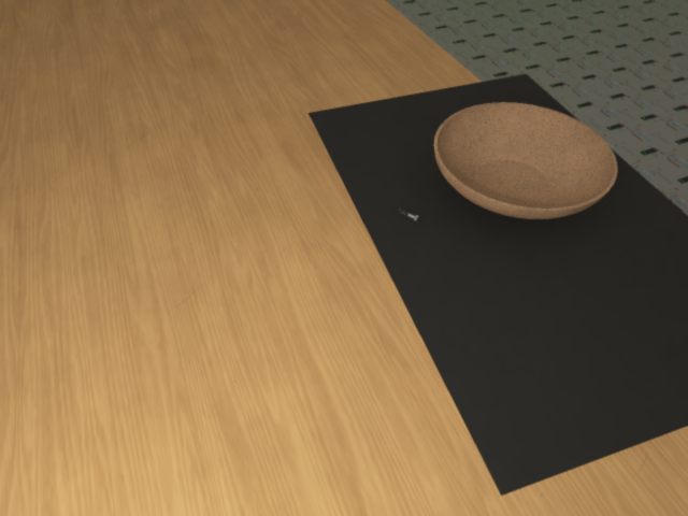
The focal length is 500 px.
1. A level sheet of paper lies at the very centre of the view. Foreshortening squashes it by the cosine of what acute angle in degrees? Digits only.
42
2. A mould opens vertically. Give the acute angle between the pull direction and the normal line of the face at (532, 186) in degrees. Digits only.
0
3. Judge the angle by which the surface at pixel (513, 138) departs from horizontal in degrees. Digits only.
34
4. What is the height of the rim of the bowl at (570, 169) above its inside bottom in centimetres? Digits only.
5
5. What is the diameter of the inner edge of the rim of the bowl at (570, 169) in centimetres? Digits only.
18
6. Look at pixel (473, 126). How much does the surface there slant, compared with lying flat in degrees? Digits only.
49
